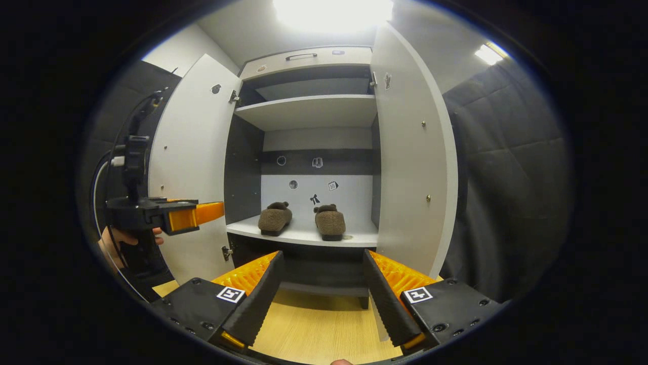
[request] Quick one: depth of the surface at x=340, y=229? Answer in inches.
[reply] I'd estimate 15.5in.
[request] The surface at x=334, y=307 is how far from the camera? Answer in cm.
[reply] The camera is 40.9cm from the surface at x=334, y=307.
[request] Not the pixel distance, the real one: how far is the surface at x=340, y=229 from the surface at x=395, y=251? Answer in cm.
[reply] I get 17.5cm.
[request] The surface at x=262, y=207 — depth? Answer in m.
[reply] The camera is 0.705m from the surface at x=262, y=207.
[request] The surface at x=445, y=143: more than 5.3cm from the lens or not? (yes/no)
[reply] Yes
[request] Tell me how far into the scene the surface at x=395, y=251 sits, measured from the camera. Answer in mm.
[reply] Depth: 240mm.
